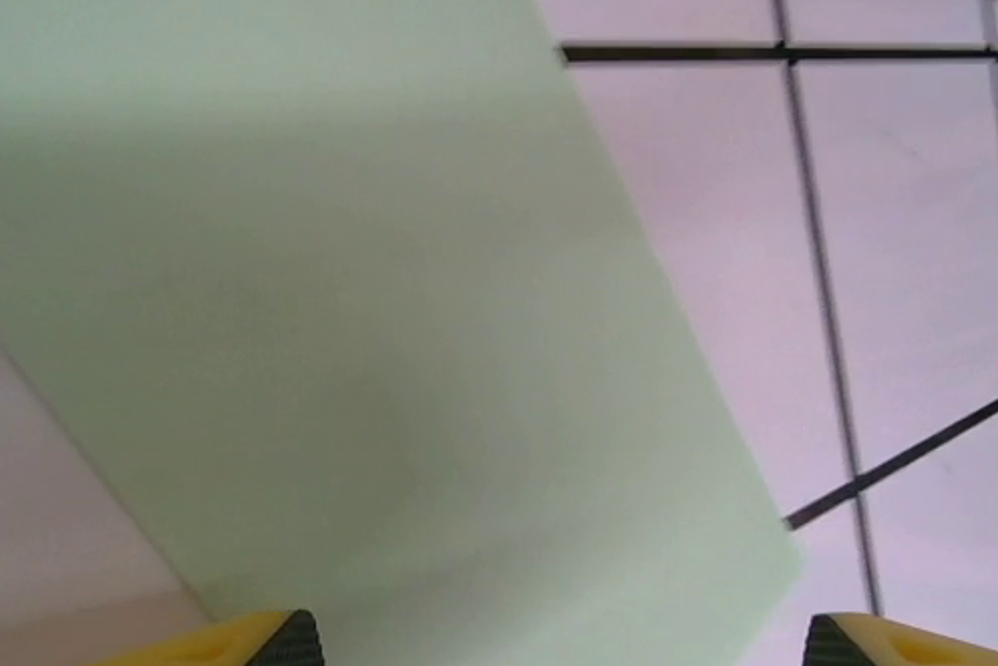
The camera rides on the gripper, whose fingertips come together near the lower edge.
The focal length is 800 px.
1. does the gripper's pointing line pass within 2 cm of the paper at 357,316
Nope.
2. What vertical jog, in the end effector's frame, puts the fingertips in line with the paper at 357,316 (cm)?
The gripper should go 2.6 cm up.
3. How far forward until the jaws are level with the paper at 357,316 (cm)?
Roughly 3.7 cm ahead of the tips.
